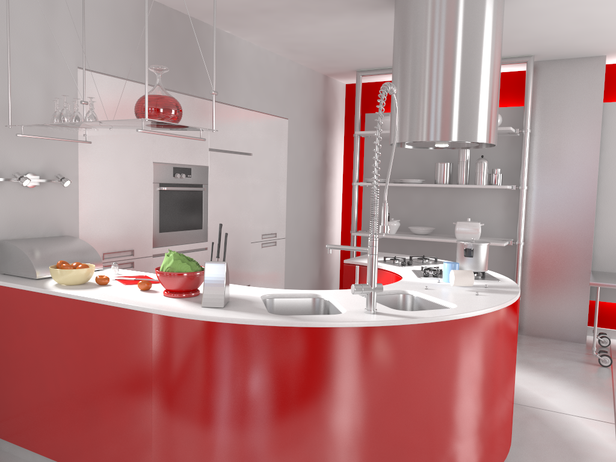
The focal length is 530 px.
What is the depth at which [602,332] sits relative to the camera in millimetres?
4827

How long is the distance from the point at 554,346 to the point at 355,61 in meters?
3.23

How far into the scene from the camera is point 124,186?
11.4 ft

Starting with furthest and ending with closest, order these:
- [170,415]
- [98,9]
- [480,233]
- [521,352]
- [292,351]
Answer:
[480,233] → [521,352] → [98,9] → [170,415] → [292,351]

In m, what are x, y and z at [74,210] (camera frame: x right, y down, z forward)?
(-1.38, -0.12, 3.15)

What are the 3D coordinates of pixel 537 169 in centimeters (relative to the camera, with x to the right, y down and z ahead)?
(216, -58, 502)

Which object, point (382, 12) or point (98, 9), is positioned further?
point (382, 12)

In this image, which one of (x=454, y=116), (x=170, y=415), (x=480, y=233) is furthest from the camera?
(x=480, y=233)

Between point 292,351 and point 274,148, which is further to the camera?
point 274,148

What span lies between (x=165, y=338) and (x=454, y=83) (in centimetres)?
205

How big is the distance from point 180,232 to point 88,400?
5.91 ft

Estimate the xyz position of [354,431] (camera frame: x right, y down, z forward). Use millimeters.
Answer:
(175, 754, 2006)

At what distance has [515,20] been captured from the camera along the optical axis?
3808mm

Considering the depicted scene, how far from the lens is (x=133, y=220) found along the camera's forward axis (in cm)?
355

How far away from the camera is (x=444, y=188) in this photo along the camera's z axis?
5521 millimetres

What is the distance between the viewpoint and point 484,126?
304cm

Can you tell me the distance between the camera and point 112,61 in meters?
3.32

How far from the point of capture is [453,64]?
117 inches

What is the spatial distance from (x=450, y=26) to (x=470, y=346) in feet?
5.83

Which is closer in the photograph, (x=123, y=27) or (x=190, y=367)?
(x=190, y=367)

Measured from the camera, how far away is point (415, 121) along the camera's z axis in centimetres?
307

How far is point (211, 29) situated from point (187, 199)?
1.33 meters

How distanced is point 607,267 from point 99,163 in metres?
4.37
